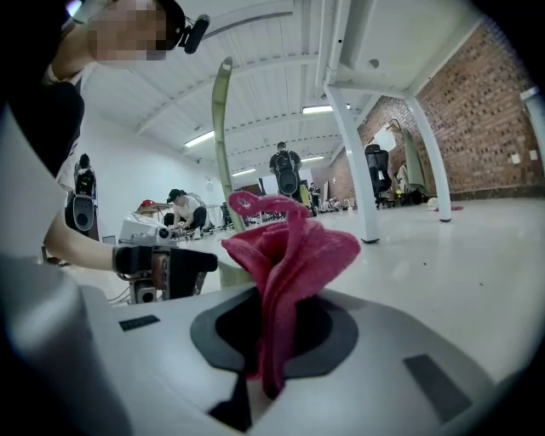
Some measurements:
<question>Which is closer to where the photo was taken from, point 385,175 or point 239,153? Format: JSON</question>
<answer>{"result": "point 385,175"}</answer>
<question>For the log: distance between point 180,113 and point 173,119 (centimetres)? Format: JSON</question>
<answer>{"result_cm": 30}</answer>
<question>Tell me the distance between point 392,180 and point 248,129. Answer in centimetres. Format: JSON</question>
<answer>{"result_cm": 376}</answer>
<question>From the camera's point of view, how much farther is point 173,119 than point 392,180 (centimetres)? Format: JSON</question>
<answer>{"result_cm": 40}</answer>
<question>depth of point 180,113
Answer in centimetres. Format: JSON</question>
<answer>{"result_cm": 213}</answer>
